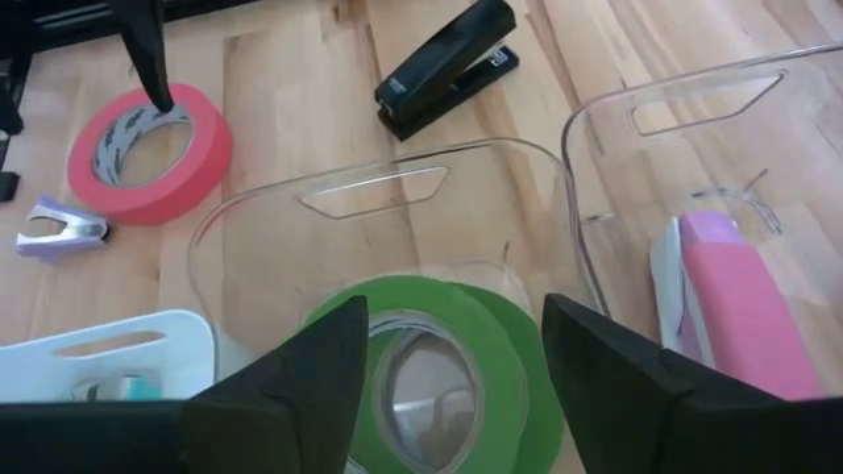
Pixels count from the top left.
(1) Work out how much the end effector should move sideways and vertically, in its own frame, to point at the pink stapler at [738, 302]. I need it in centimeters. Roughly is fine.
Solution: right by 14cm / down by 4cm
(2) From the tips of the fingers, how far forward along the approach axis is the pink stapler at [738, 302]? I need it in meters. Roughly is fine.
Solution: 0.08m
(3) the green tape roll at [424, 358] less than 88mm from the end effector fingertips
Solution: no
